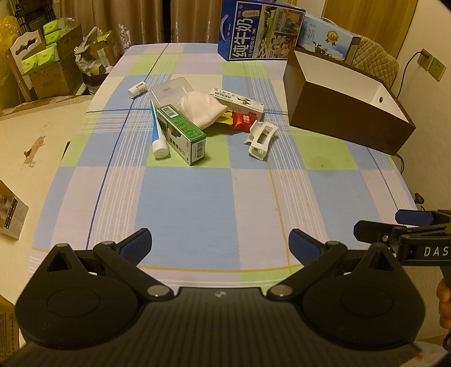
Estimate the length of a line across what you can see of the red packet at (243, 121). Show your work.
Physical size ≈ 3.8 cm
Endpoints: (242, 131), (244, 113)
Apparent size = √((244 − 242)² + (131 − 113)²) = 18 px
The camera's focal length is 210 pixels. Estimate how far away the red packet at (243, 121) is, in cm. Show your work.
Depth = focal length × physical size ÷ apparent size = 210 × 3.8 ÷ 18 = 44.3 cm
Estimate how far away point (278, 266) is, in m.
0.271
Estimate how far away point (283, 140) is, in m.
0.426
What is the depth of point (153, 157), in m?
0.365
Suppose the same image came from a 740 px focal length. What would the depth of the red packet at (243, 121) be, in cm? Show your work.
Depth = focal length × physical size ÷ apparent size = 740 × 3.8 ÷ 18 = 156.2 cm
